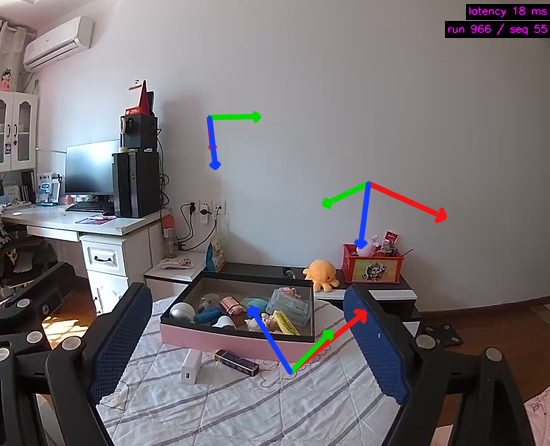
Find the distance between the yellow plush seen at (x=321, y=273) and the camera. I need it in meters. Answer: Approximately 1.39m.
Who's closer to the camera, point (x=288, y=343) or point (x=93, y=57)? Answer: Point (x=288, y=343).
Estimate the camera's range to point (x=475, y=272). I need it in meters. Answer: Approximately 1.62m.
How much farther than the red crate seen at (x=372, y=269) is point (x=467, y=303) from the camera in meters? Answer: Approximately 0.22m.
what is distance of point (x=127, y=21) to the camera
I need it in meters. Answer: Approximately 1.45m.
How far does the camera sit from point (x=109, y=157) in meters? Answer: Approximately 1.50m.
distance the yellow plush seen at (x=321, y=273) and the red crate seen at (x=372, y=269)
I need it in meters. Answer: Approximately 0.31m.
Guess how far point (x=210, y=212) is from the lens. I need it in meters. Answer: Approximately 1.66m.
